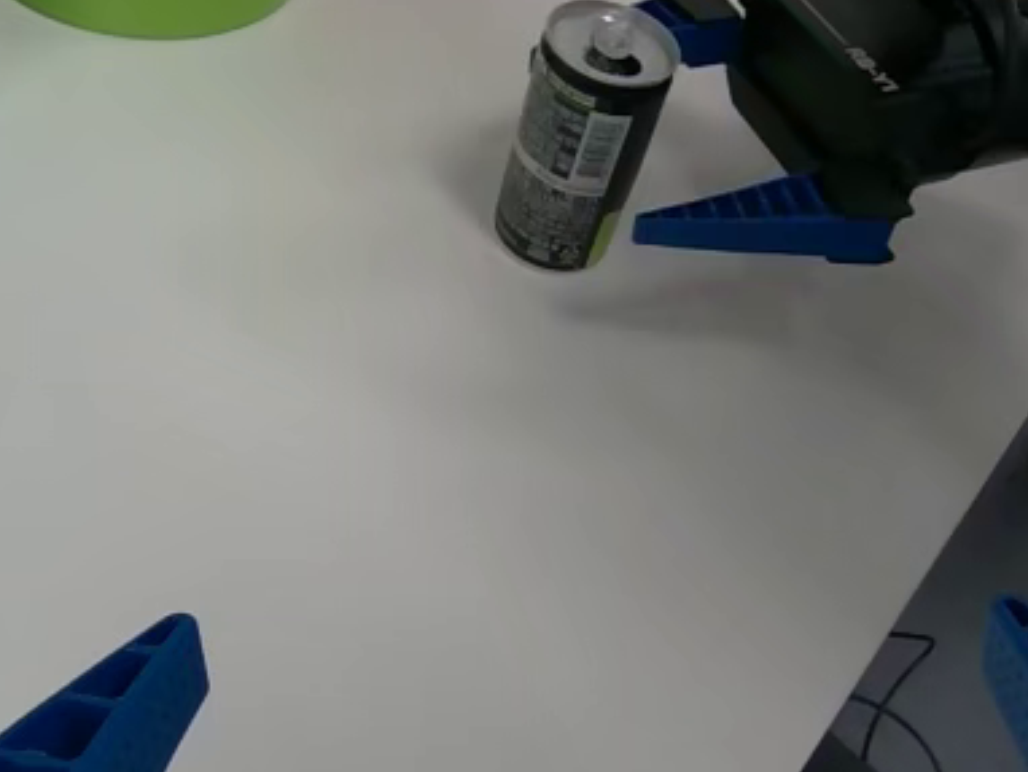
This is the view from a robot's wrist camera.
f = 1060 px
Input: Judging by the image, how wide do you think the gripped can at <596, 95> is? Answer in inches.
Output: I'd estimate 1.9 inches.
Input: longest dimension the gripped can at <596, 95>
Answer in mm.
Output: It's about 110 millimetres long.
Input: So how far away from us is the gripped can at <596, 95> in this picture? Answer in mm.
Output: About 386 millimetres.
